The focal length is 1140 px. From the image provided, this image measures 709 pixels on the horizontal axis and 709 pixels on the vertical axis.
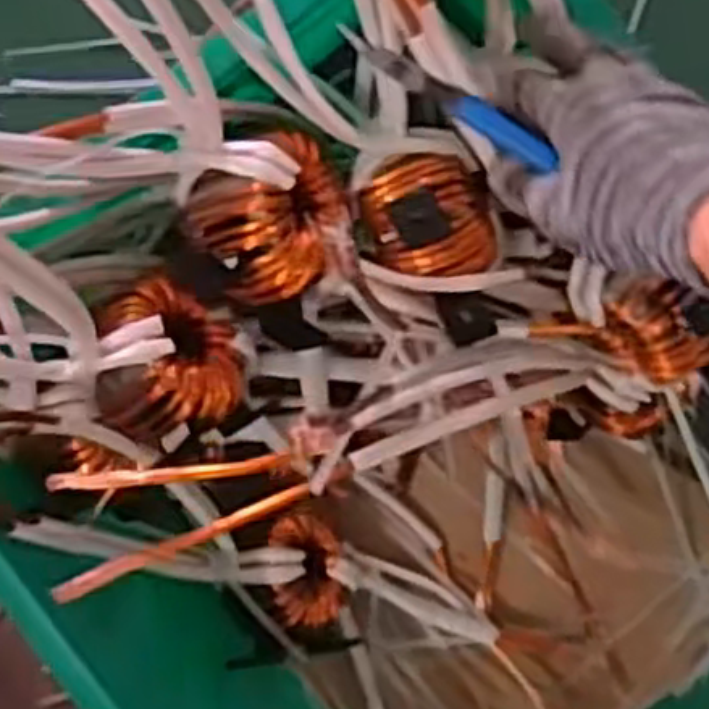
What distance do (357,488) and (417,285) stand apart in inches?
9.22

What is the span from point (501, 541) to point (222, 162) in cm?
38.4

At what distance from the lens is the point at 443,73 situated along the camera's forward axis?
52.8 centimetres

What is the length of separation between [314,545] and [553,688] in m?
0.205

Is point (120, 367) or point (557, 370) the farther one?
point (557, 370)

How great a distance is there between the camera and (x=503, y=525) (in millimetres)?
800

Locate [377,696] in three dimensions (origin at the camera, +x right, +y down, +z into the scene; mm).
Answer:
(15, 231, 815)

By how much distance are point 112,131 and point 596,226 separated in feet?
0.759

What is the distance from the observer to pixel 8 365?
57.8 cm

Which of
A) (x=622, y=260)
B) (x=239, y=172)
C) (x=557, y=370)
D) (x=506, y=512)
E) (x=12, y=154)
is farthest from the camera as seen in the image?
(x=506, y=512)

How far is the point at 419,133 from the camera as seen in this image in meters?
0.588

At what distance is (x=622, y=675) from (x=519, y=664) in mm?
70

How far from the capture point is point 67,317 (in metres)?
0.555

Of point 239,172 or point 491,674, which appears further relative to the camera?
point 491,674

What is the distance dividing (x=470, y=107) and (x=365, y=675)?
18.73 inches

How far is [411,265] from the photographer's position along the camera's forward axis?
2.003 feet

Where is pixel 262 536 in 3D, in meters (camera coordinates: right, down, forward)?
(-0.058, 0.112, 0.730)

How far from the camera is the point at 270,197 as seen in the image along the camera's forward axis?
21.75 inches

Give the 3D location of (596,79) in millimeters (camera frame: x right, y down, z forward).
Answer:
(98, -111, 453)

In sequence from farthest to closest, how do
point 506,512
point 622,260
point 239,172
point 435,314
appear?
1. point 506,512
2. point 435,314
3. point 239,172
4. point 622,260

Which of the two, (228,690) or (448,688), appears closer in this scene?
(228,690)

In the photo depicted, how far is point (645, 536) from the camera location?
0.809 metres

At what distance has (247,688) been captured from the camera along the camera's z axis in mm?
742
